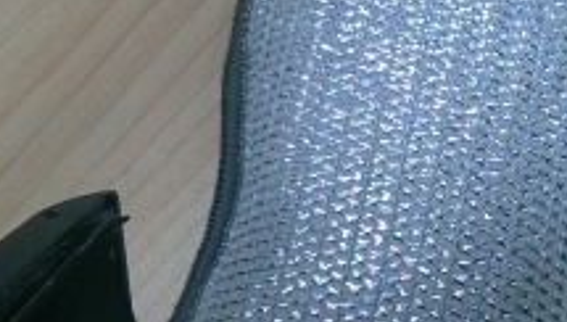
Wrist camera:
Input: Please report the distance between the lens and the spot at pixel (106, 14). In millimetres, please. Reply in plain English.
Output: The camera sees the spot at pixel (106, 14) at a depth of 168 millimetres.
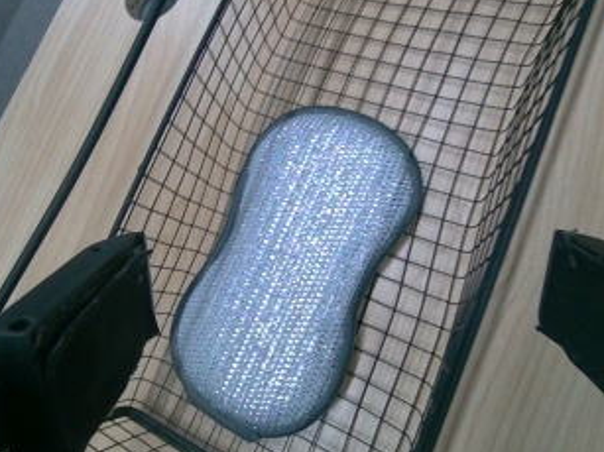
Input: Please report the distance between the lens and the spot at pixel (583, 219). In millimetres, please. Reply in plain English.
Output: The camera sees the spot at pixel (583, 219) at a depth of 204 millimetres.
